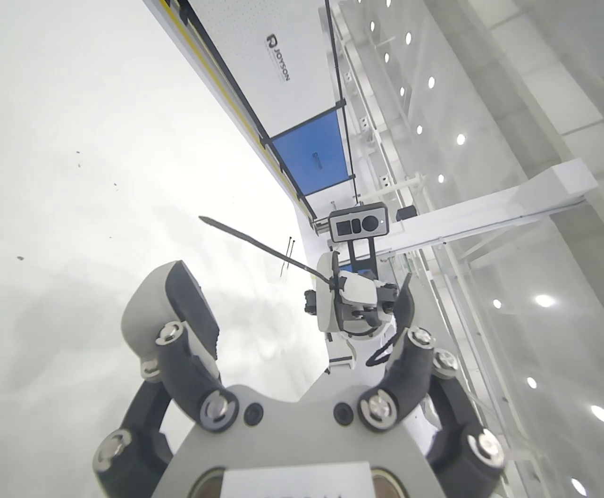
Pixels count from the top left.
**Tell me how far into the scene the spot at pixel (59, 308) sits, measured from the camera. Tell me briefly.**
Looks like 0.13 m.

**Between the spot at pixel (448, 163) and the spot at pixel (295, 60), which is at greater depth? Answer in a sentence.**
My answer is the spot at pixel (448, 163).

**Which one's further back, the spot at pixel (197, 48) or the spot at pixel (533, 96)? Answer in a sentence.**
The spot at pixel (533, 96), it's more distant.

**distance from the spot at pixel (256, 65) to the spot at pixel (59, 308)? Tell me briefly.**
Close to 2.36 m.

**How far is the spot at pixel (448, 163) away from the spot at pixel (533, 96)? Answer in a sentence.**
My estimate is 1.56 m.

**What distance is the spot at pixel (256, 65) from the camera at? Tell me briefly.**
Roughly 1.76 m from the viewpoint.

